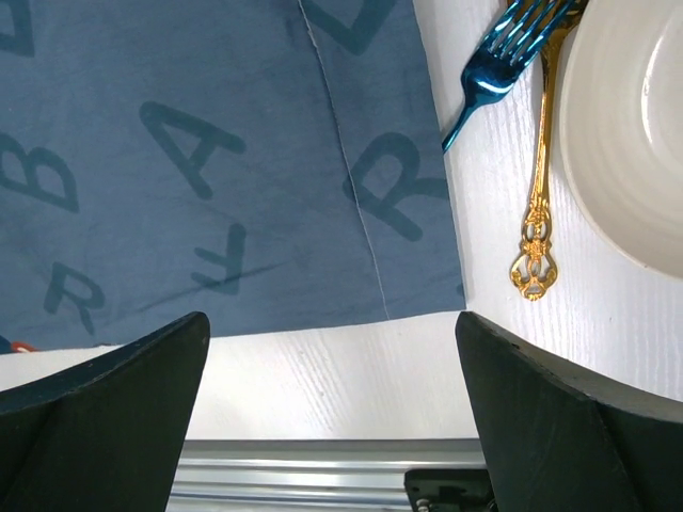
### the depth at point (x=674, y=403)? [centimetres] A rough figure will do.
about 7 cm

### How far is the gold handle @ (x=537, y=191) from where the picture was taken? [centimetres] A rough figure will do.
about 22 cm

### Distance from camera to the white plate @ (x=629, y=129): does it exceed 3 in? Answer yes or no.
yes

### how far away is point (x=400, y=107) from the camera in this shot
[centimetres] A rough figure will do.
about 21 cm

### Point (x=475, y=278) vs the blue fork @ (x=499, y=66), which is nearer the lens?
the blue fork @ (x=499, y=66)

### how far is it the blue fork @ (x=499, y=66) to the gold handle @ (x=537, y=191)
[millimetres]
about 67 mm

